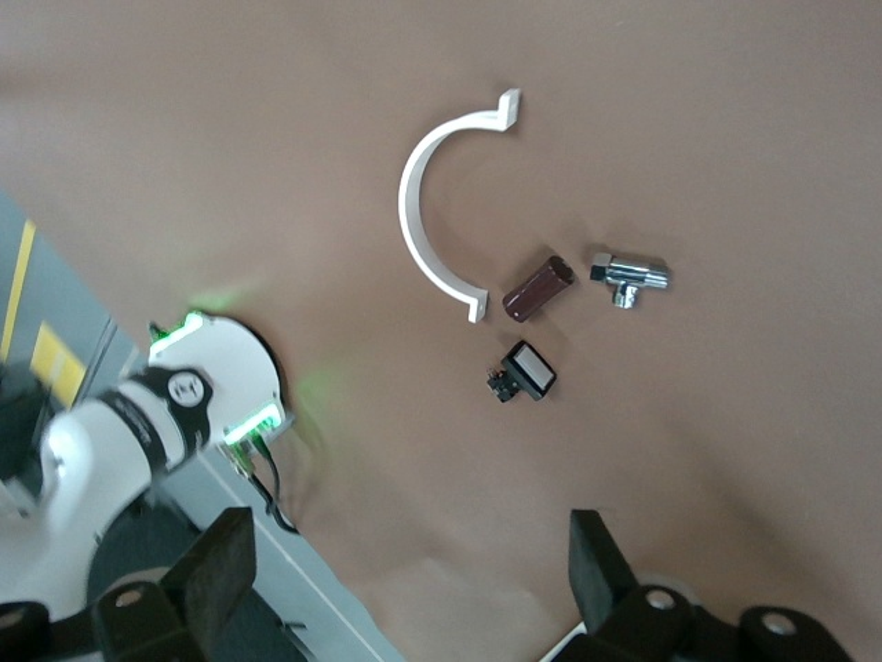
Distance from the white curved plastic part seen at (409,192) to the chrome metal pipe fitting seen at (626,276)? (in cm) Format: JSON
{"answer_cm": 20.1}

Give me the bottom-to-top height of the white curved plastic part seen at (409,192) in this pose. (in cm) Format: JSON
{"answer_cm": 2.1}

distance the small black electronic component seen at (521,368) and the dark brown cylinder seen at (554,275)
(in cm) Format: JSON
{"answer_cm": 9.7}

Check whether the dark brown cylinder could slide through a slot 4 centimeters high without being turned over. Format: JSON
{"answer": true}

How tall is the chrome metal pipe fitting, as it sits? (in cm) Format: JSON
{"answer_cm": 1.7}

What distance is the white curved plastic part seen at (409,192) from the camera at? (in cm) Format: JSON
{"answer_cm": 47.8}

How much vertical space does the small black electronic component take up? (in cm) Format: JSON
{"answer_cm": 3.2}

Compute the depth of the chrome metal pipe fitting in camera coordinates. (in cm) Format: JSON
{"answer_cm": 42.4}

